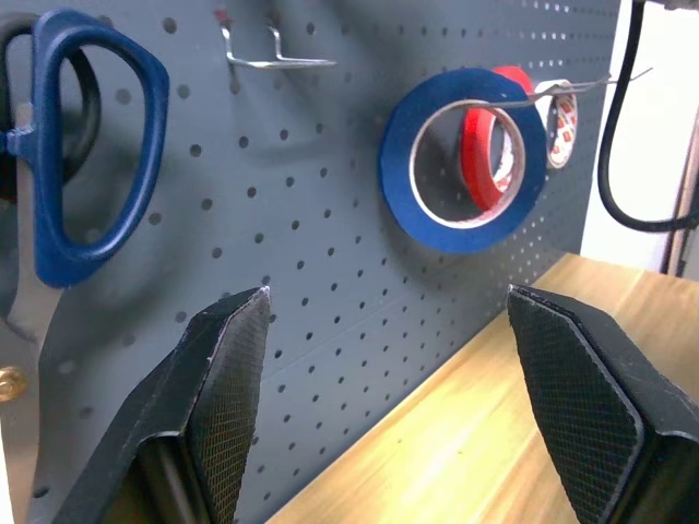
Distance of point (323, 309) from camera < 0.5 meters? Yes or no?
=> Yes
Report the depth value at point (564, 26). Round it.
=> Looks like 42 centimeters.
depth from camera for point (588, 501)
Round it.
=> About 7 centimeters.
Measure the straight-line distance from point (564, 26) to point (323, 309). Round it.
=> The distance is about 38 centimeters.
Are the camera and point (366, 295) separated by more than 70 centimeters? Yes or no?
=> No
